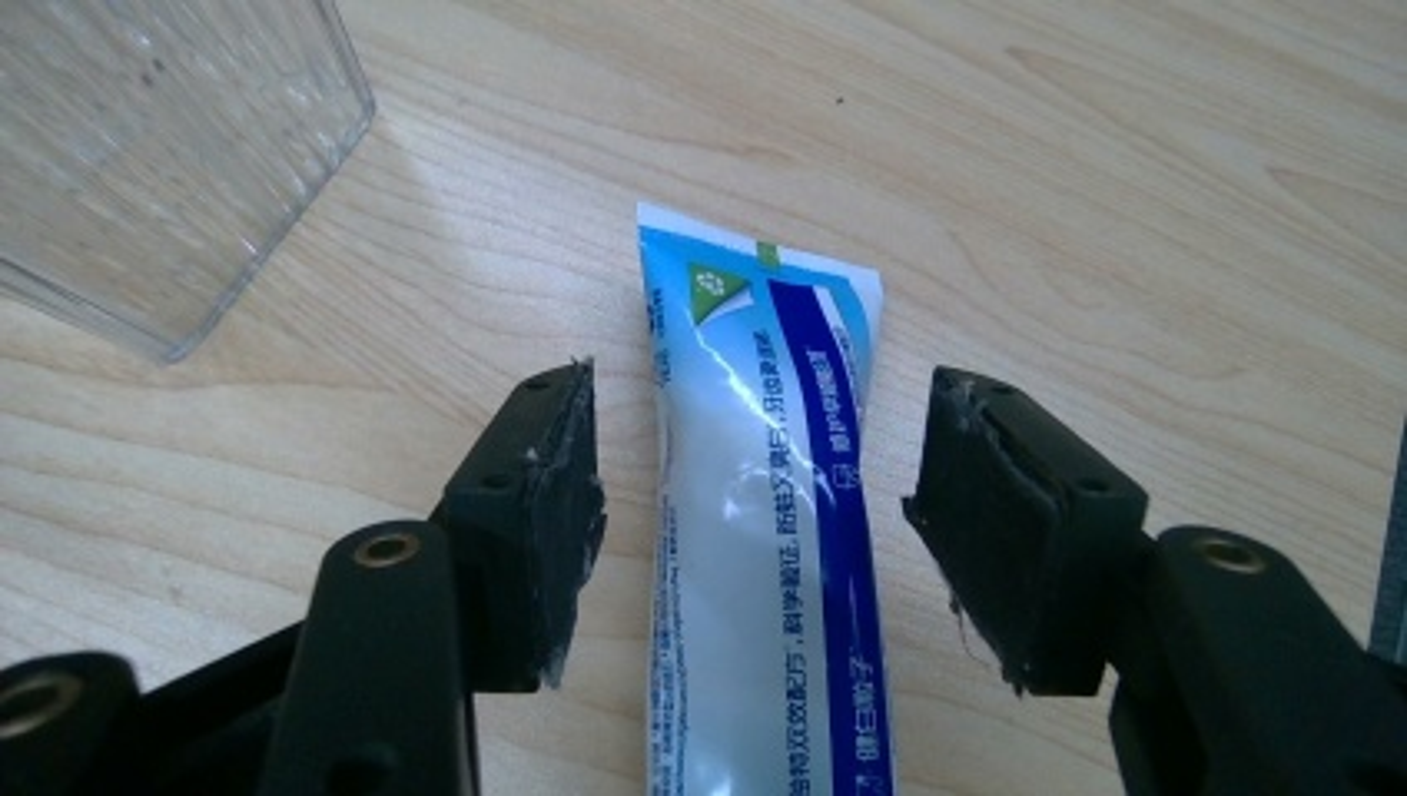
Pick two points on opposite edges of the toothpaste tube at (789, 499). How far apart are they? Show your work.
Actual size ≈ 3.5 cm
Endpoints: (663, 502), (865, 498)
Apparent size = √((865 − 663)² + (502 − 498)²) = 202 px
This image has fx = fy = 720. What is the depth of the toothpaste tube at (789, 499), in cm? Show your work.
Depth = focal length × actual size / apparent size = 720 × 3.5 / 202 = 12.5 cm
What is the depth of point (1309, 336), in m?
0.18
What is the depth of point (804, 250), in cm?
17.3
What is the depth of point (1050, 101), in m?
0.19
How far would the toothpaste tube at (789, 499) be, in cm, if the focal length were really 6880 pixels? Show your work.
Depth = focal length × actual size / apparent size = 6880 × 3.5 / 202 = 119.2 cm
